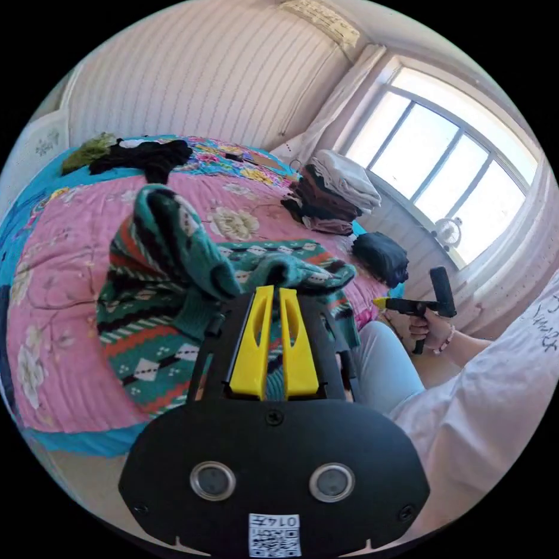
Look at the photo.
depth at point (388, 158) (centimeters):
121
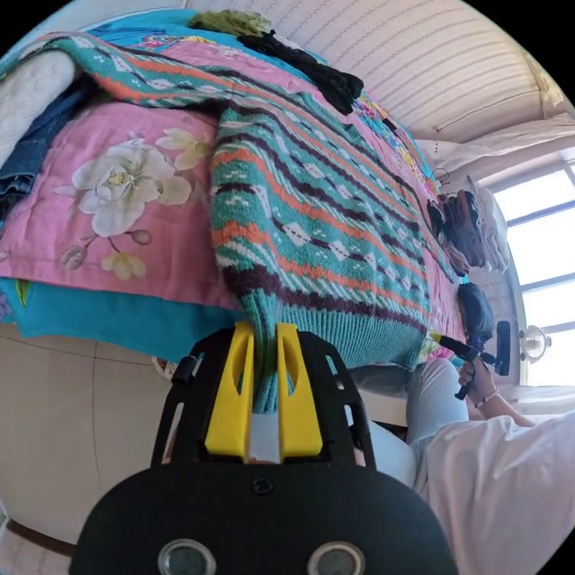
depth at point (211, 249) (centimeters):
19
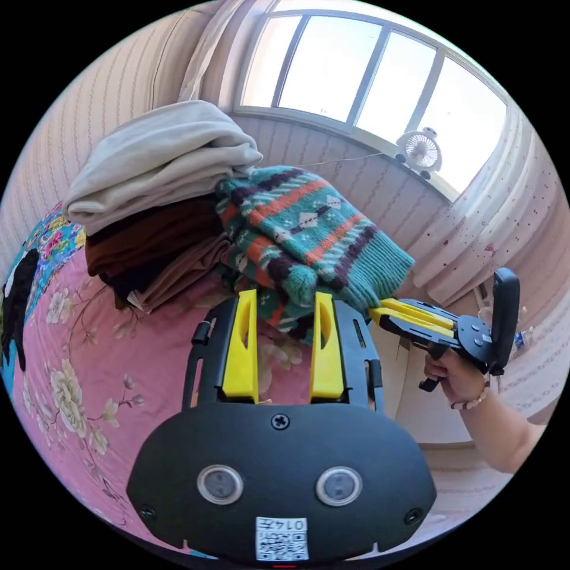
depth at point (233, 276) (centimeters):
31
